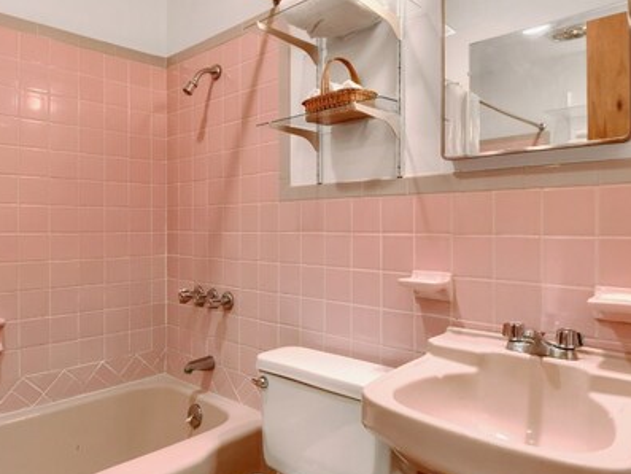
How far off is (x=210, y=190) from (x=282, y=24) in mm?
737

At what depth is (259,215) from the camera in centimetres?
178

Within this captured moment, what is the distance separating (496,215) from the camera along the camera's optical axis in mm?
1207

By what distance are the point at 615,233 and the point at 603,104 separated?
0.92ft

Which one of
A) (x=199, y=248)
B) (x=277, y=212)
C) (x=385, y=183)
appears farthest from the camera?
(x=199, y=248)

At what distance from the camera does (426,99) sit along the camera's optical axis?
1.34 meters

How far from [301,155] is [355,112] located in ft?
1.06

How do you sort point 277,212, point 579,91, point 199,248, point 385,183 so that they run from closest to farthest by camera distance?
1. point 579,91
2. point 385,183
3. point 277,212
4. point 199,248

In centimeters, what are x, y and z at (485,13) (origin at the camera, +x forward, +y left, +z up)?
(122, -44, 58)

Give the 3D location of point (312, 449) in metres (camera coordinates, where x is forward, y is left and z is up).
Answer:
(1.31, 0.01, -0.59)

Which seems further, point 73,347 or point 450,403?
point 73,347

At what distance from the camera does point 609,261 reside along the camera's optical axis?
1.06m

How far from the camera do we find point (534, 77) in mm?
1139

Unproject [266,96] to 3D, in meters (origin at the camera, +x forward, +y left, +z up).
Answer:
(1.75, 0.19, 0.53)

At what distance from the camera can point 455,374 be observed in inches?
44.5

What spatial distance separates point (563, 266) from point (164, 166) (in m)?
1.76

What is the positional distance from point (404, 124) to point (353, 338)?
26.5 inches

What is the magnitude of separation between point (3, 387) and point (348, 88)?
167 cm

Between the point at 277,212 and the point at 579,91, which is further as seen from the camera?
the point at 277,212

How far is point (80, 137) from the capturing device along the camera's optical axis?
6.32 feet

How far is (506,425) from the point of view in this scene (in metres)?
1.10

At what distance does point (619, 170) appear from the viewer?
3.41 ft

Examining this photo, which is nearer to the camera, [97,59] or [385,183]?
[385,183]
